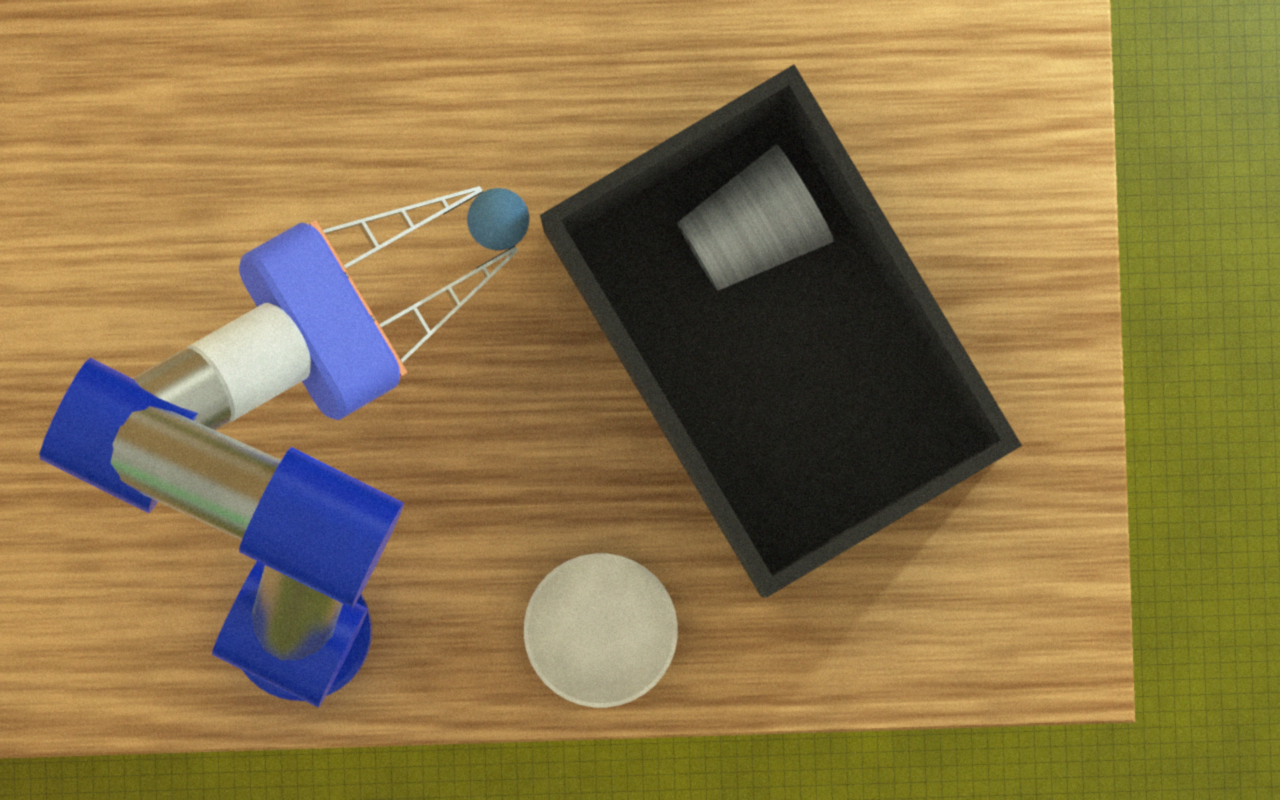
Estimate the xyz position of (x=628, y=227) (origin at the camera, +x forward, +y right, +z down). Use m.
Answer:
(3.726, -0.008, -0.122)

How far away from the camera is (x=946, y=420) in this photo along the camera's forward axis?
12.209ft

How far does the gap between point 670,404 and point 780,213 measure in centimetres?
16.8

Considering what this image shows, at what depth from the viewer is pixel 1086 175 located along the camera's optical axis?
3731 mm

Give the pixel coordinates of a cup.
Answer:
[755, 222]

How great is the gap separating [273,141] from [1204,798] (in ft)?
3.778

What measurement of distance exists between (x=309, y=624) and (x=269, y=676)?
4.04 inches

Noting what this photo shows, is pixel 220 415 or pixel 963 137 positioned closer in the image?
pixel 220 415

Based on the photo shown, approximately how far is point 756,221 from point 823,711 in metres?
0.352

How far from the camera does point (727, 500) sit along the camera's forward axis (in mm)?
3719

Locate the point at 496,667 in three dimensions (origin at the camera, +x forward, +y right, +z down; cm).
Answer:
(371.7, -10.1, 18.8)

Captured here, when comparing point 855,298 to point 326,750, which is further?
point 326,750

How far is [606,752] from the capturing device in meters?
4.451

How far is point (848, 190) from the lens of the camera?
358.9 centimetres

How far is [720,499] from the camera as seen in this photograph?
3552 mm

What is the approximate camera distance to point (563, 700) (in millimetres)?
3716

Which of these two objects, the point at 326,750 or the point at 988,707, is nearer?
the point at 988,707

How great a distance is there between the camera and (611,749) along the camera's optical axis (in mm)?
4451
